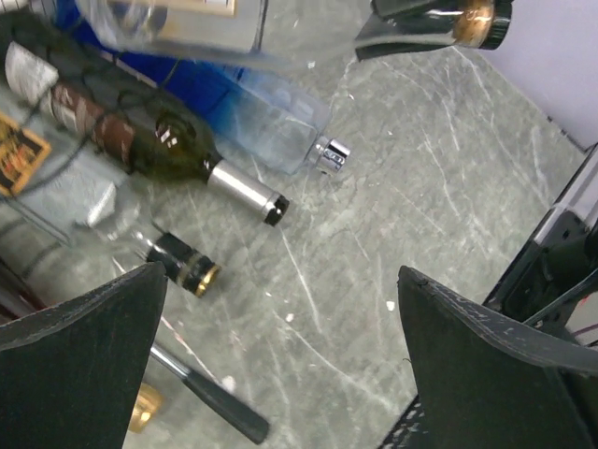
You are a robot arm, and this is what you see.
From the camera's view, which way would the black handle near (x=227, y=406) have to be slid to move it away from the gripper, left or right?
Left.
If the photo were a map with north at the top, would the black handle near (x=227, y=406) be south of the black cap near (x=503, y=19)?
Yes.
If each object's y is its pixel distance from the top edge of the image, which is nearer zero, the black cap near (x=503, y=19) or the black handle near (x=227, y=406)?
The black cap.
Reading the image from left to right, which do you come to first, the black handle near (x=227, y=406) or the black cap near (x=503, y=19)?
The black handle.
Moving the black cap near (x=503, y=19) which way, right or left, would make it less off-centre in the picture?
Left.
